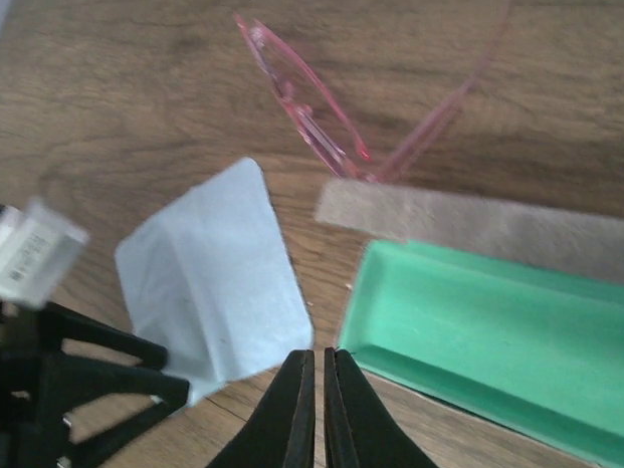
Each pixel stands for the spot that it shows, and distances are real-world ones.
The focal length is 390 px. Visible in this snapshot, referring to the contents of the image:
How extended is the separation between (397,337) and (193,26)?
11.61 inches

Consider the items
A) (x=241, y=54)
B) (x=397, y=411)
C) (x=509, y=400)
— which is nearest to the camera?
(x=509, y=400)

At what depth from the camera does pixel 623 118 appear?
0.585 ft

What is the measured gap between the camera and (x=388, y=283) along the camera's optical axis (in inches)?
8.14

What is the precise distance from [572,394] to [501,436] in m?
0.035

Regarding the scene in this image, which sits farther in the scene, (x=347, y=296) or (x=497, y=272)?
(x=347, y=296)

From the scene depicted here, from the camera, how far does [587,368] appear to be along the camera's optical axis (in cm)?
16.3

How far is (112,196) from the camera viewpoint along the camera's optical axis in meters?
0.319

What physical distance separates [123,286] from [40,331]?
8.2 centimetres

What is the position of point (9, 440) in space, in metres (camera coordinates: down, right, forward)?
(0.083, -0.122, 0.157)

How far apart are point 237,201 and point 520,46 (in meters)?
0.187

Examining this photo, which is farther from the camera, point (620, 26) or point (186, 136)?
point (186, 136)

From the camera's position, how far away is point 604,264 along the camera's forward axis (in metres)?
0.100

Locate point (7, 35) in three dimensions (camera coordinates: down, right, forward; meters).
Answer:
(-0.239, -0.366, 0.465)

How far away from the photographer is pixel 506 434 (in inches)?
6.73

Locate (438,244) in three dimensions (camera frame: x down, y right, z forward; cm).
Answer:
(0.3, 3.9, 11.9)

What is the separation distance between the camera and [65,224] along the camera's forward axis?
16.7 centimetres

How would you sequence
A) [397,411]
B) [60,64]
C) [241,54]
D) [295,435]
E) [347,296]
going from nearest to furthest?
[295,435] → [397,411] → [347,296] → [241,54] → [60,64]

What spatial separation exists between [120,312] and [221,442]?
0.403 ft

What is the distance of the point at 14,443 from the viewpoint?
0.514ft

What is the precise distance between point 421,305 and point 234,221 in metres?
0.131

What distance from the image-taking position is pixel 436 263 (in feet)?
0.653

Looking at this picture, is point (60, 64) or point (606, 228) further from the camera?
point (60, 64)
